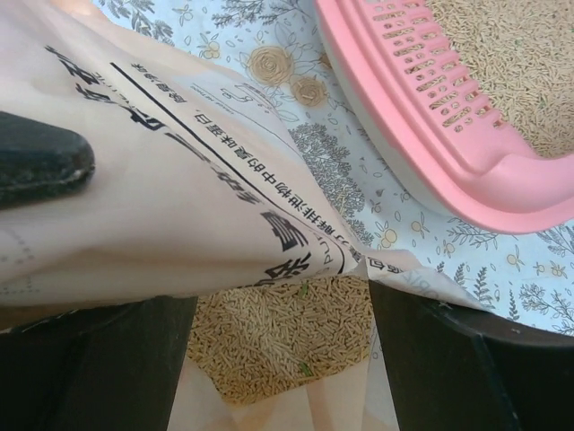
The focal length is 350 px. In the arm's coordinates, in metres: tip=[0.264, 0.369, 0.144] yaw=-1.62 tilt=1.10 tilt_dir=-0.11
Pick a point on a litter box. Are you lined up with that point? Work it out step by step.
Litter box: at (463, 162)
Where the gripper would land, going straight down: (284, 264)
Gap right in the picture ≈ 0.108 m
Gap up in the picture ≈ 0.064 m
Picture right, in the arm's axes = (cos(yaw), sin(yaw)) = (cos(-1.62), sin(-1.62)) = (-0.049, -0.999)
Picture up, in the arm's axes = (-sin(yaw), cos(yaw)) = (0.999, -0.049)
Move = gap right × picture right + gap up × picture up = 0.108 × (-0.049, -0.999) + 0.064 × (0.999, -0.049) = (0.059, -0.111) m
New position = tip + move = (0.264, 0.369) + (0.059, -0.111) = (0.323, 0.258) m
Length of the move = √(0.059² + (-0.111)²) = 0.126 m
Lined up (within 0.02 m)? 0.126 ≥ 0.02, so no
